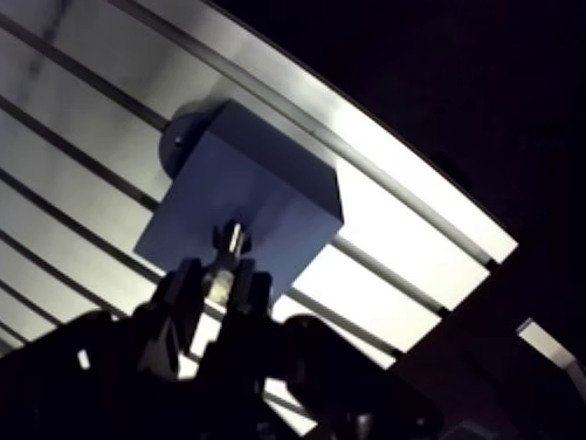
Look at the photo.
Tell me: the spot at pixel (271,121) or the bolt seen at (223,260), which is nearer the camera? That's the bolt seen at (223,260).
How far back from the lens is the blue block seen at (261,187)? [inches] It's 8 inches away.
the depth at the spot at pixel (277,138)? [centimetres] Depth: 24 centimetres.
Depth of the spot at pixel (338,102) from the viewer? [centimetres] 25 centimetres.
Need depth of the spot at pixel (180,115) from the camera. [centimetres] 25 centimetres.
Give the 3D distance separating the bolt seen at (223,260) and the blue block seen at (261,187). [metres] approx 0.04 metres
